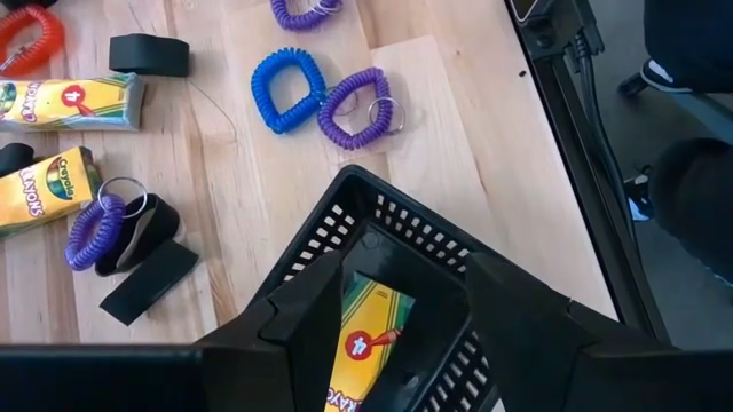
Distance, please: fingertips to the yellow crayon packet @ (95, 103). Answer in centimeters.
23.6
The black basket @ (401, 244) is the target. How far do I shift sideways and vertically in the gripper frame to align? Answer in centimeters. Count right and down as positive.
[0.8, 3.9]
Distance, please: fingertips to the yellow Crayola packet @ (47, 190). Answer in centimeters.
24.0
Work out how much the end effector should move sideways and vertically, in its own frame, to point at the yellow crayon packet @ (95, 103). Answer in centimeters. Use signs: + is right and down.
[-18.3, -3.9]
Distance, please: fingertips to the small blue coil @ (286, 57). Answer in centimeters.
18.8
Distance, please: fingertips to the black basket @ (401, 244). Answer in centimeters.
10.9
